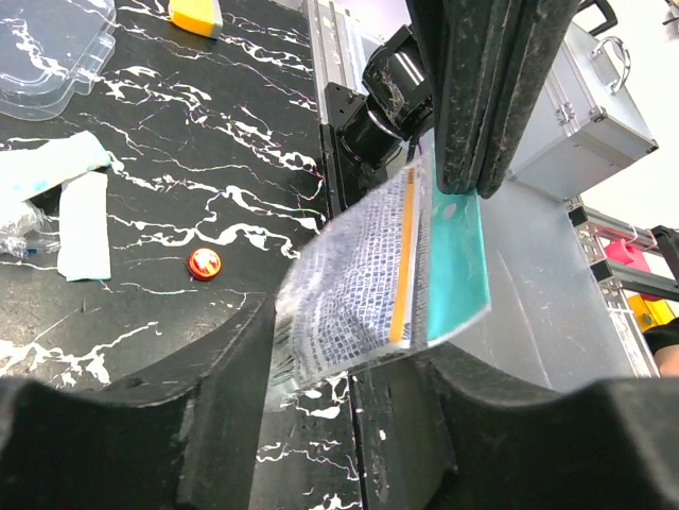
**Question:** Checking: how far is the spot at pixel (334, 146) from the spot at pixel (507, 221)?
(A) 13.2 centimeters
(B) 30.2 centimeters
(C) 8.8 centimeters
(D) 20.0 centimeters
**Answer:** (B)

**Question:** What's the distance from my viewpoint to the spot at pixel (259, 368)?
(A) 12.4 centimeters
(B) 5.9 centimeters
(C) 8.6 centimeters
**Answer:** (A)

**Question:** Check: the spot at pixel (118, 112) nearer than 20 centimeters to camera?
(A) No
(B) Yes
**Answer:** (A)

